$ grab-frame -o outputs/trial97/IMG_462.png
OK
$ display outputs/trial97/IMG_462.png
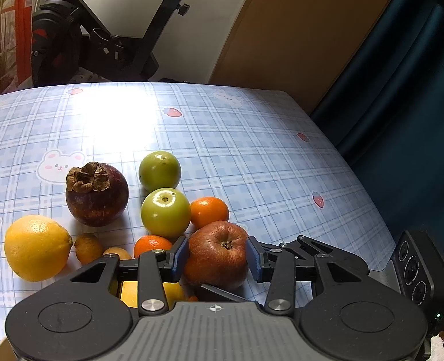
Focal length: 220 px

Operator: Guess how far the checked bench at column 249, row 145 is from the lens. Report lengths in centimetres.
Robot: 32.6
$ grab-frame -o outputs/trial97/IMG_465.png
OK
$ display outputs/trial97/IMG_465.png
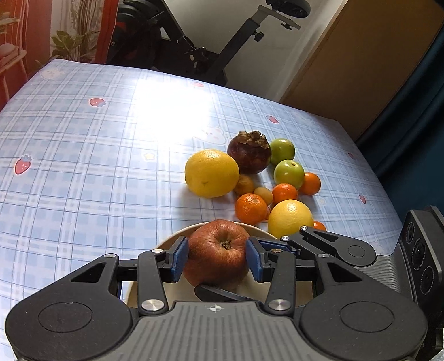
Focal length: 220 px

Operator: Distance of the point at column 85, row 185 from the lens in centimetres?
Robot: 19.2
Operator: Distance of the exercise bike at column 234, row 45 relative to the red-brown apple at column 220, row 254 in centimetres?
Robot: 92.6
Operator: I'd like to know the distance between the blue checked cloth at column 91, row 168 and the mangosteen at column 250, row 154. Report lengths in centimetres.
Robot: 18.6
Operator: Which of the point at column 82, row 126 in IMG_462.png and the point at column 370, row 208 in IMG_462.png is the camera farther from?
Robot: point at column 370, row 208 in IMG_462.png
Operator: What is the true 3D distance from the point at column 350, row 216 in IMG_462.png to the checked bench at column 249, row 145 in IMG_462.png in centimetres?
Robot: 21.4
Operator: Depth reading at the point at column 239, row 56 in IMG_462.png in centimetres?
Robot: 47.0
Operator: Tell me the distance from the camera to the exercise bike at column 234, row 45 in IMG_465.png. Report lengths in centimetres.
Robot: 80.5
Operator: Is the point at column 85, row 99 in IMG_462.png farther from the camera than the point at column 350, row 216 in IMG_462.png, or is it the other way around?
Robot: point at column 350, row 216 in IMG_462.png
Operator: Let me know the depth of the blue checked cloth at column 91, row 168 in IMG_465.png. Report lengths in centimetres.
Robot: 20.6
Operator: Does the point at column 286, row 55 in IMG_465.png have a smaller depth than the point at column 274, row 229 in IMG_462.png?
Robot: No.
